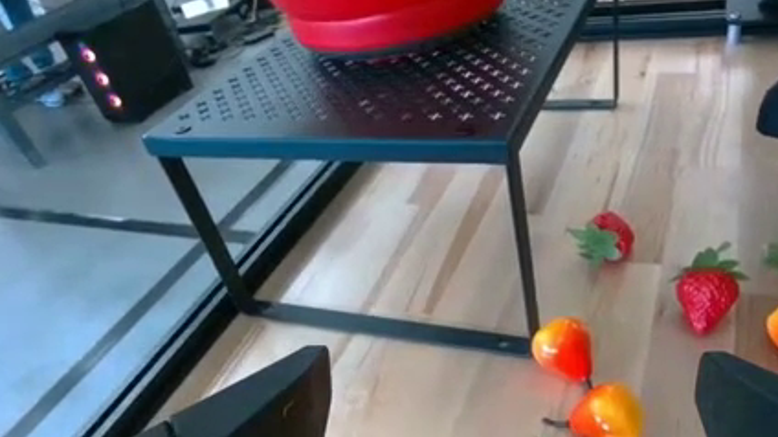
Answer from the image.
**How far must you still advance to be level with the red bowl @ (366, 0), in mm? Return JSON.**
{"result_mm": 251}

**So is the black perforated metal stand @ (439, 105) left of the fingers, or right of them? Return JSON.**
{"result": "left"}

**how much to move the arm left or right and up or down so it lines up with the red bowl
Report lengths in mm. Return JSON. Use signs: + is left and up.**
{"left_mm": 64, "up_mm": 90}

**Give me the depth of the black perforated metal stand @ (439, 105). Report lengths in mm. Return JSON.**
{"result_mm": 295}

**In the end effector frame, what up/down move lines me up with the black perforated metal stand @ (439, 105), in mm? Return JSON. Use signs: + is up.**
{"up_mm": 38}

